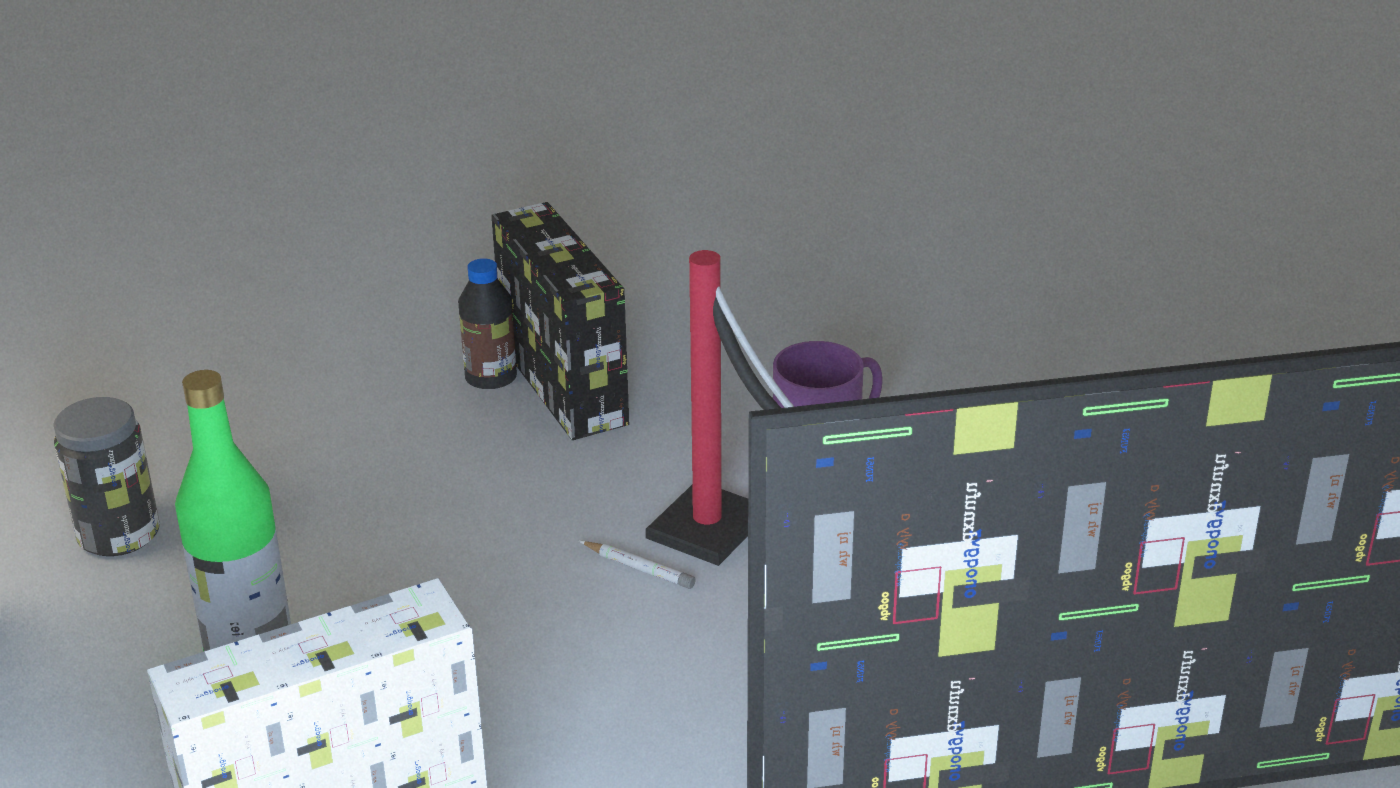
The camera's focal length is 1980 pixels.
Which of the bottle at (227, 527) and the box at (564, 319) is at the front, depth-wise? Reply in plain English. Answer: In the comparison between the bottle at (227, 527) and the box at (564, 319), the closer to the camera is the bottle.
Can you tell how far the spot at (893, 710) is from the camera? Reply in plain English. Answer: In camera coordinates, the spot at (893, 710) has a depth of 1.30 meters.
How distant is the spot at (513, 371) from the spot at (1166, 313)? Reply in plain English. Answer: Measured point to point, the spot at (1166, 313) and the spot at (513, 371) are 0.73 meters apart.
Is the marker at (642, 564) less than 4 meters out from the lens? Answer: yes
